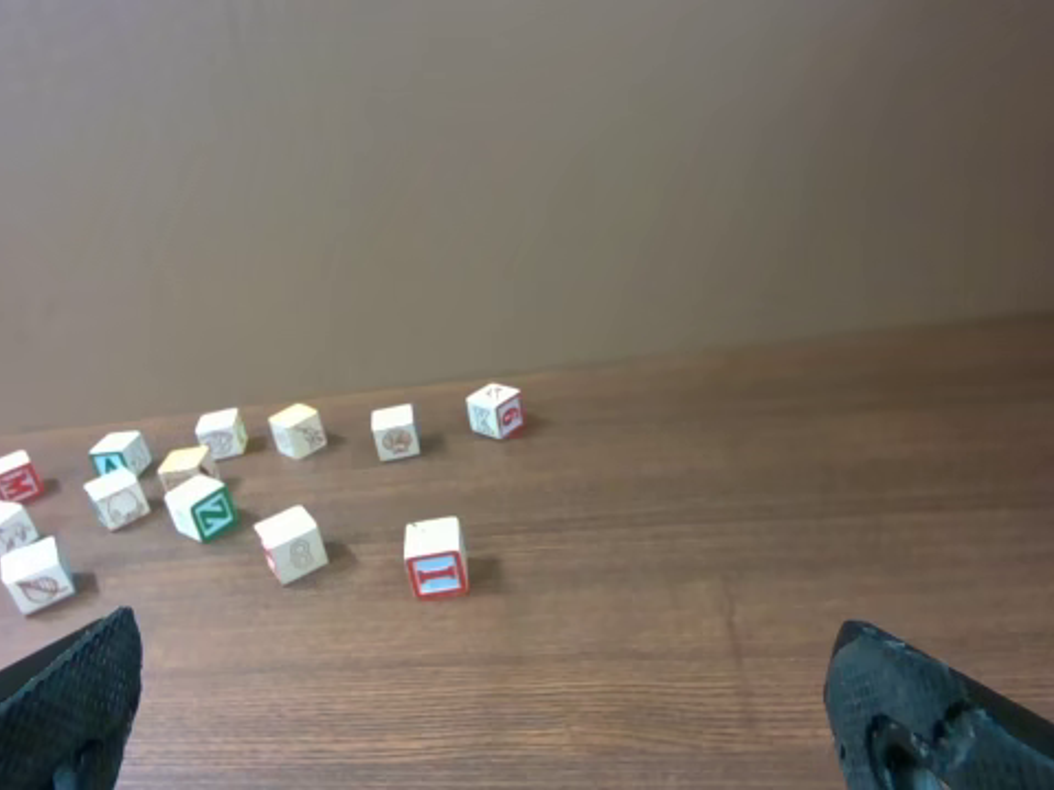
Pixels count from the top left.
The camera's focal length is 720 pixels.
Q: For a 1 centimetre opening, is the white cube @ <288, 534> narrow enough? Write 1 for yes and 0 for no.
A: 0
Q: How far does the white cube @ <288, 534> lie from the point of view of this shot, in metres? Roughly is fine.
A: 0.41 metres.
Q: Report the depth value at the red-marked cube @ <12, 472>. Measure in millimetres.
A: Maybe 555 millimetres.
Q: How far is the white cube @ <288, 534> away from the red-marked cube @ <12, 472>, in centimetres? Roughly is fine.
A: About 30 centimetres.
